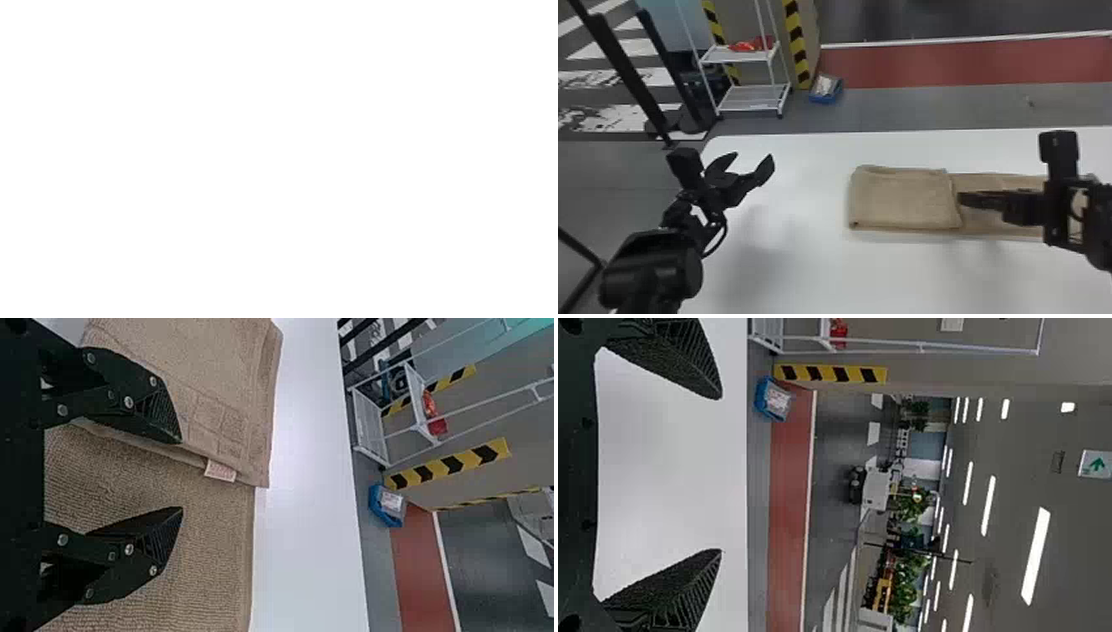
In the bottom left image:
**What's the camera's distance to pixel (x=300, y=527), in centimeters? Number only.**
31.6

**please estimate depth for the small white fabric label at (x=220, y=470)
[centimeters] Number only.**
24.4

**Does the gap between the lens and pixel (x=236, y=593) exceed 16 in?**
no

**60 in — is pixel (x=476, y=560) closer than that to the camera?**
no

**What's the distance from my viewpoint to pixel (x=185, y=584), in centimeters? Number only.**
20.7

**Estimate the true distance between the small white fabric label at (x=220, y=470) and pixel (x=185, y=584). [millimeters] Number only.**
93

